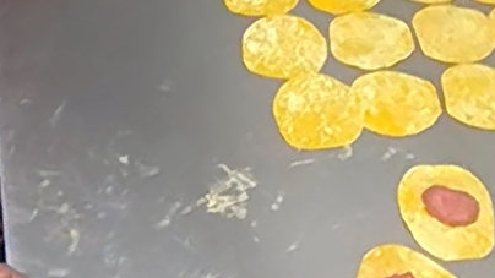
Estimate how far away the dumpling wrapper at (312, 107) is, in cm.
69.0
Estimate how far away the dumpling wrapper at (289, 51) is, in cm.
73.4
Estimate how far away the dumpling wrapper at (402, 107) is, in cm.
70.3
